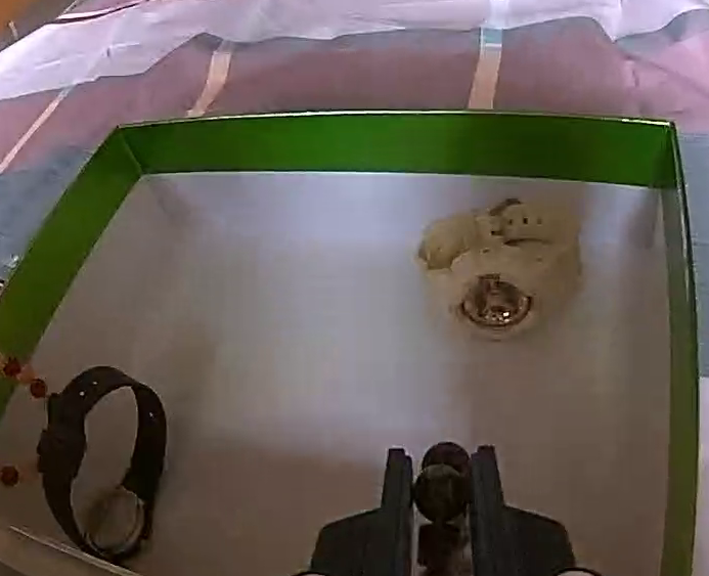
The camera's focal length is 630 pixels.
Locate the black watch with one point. (101,460)
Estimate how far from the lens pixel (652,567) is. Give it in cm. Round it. 19
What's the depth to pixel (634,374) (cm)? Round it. 24
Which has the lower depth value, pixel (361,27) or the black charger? Not in this picture
